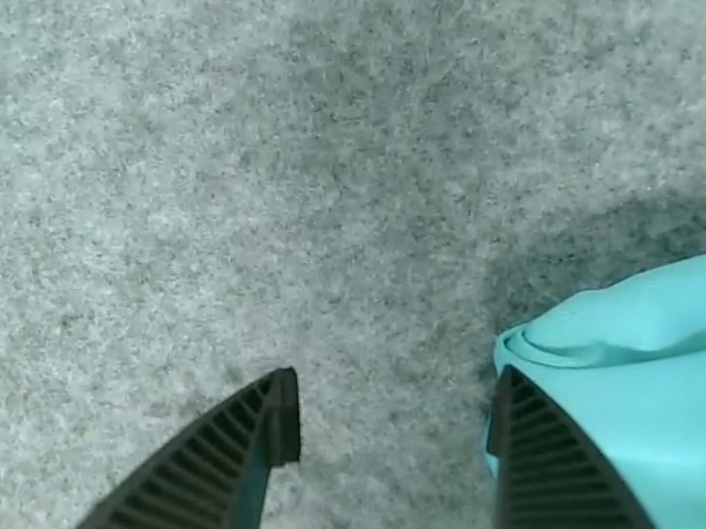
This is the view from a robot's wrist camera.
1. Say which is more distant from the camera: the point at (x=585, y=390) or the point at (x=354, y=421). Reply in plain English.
Of the two, the point at (x=585, y=390) and the point at (x=354, y=421), the farther is the point at (x=354, y=421).
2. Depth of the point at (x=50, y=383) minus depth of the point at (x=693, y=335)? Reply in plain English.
The point at (x=50, y=383) is more remote from the camera than the point at (x=693, y=335) by 2.9 cm.
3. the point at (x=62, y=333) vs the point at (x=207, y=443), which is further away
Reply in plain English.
Given the point at (x=62, y=333) and the point at (x=207, y=443), the farther one from the lens is the point at (x=62, y=333).
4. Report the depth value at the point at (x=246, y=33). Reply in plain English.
The scene depth at the point at (x=246, y=33) is 19.0 cm.
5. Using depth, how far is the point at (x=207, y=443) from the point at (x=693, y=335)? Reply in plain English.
Measured in 3D, the distance from the point at (x=207, y=443) to the point at (x=693, y=335) is 13.7 cm.
